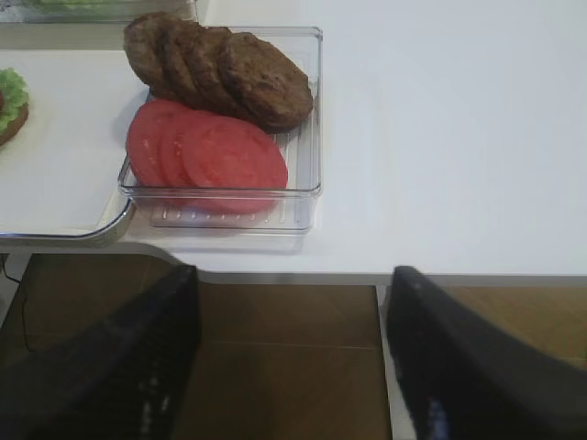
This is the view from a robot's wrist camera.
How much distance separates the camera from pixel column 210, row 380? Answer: 107.6 centimeters
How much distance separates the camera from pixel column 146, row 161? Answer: 29.7 centimeters
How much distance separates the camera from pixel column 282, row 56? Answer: 39.5 centimeters
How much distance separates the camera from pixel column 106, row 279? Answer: 123.2 centimeters
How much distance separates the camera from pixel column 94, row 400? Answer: 6.2 centimeters
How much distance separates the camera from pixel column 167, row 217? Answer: 31.4 centimeters
